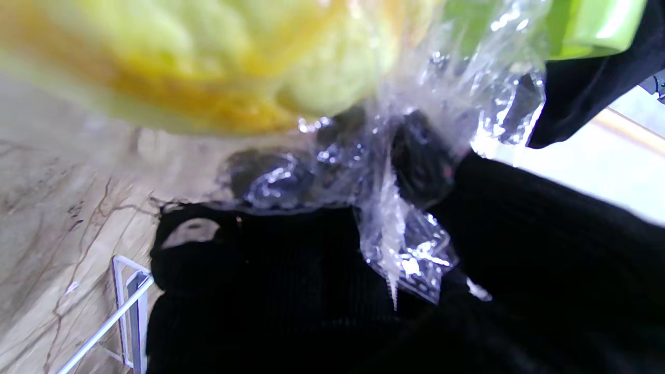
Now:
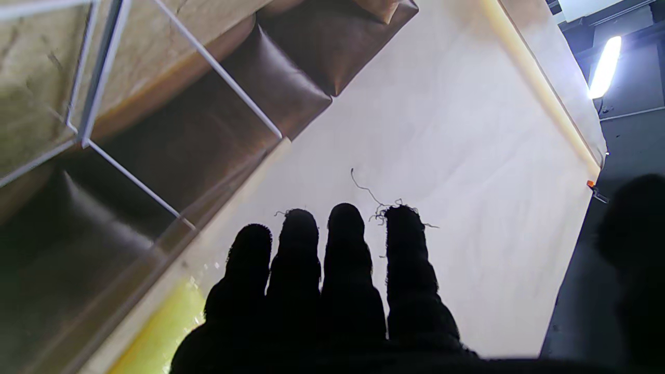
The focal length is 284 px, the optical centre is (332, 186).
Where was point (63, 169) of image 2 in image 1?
out of view
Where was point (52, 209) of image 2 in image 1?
out of view
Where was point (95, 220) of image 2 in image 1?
out of view
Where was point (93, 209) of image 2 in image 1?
out of view
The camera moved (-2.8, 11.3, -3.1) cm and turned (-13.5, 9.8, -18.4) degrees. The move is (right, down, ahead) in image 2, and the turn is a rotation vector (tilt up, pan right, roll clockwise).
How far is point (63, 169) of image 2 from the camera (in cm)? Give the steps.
Same point in image 1: out of view, so can't triangulate
Estimated depth ~ 36.6 cm
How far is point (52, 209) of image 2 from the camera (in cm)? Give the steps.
Same point in image 1: out of view, so can't triangulate
Estimated depth ~ 35.5 cm
